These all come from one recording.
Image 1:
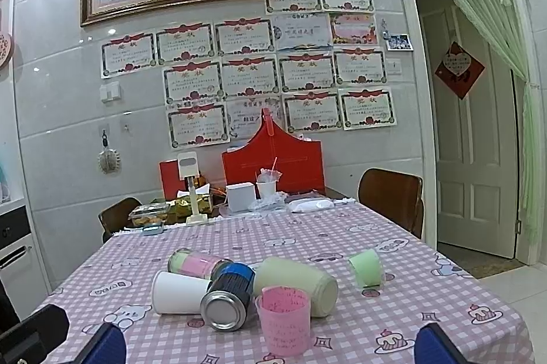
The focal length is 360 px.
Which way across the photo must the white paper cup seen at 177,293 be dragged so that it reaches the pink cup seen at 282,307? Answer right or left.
right
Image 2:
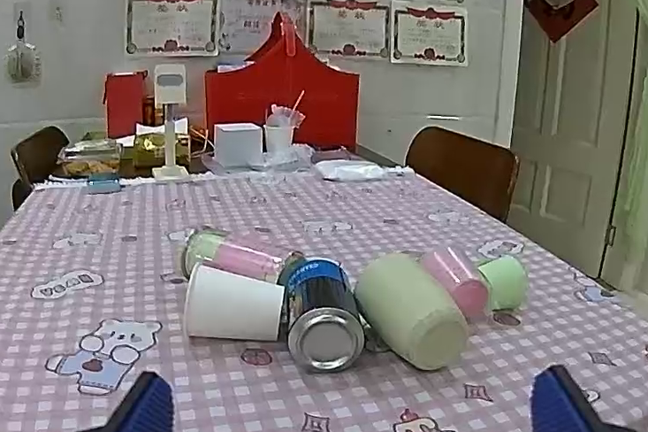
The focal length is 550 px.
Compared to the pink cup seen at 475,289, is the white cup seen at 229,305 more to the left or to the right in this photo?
left
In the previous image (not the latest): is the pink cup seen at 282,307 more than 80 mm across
Nope.
